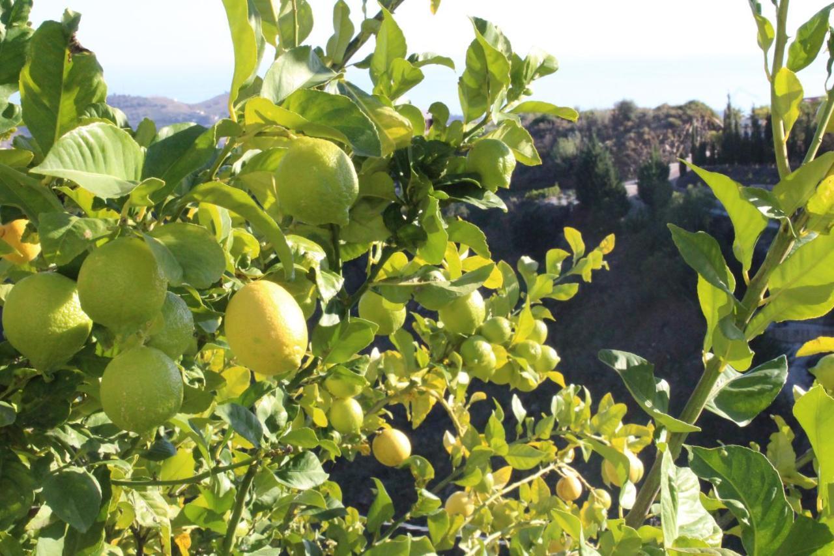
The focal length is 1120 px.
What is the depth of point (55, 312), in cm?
80.6
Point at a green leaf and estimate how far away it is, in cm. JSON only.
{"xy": [58, 82], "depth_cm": 83.0}
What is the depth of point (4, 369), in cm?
94.2
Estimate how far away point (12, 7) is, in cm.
96.7
